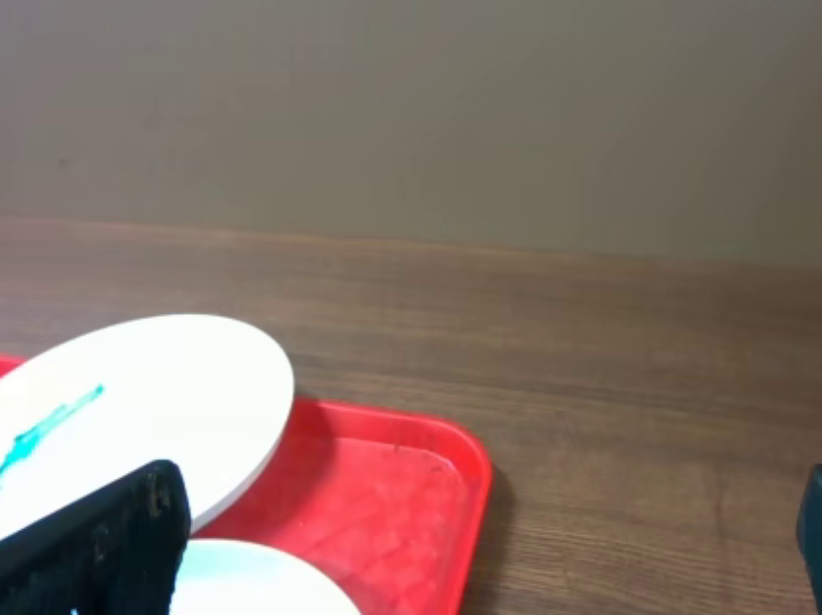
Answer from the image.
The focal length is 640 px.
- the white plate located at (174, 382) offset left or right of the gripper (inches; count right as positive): -8
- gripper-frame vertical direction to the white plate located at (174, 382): down
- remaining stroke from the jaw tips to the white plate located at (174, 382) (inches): 10
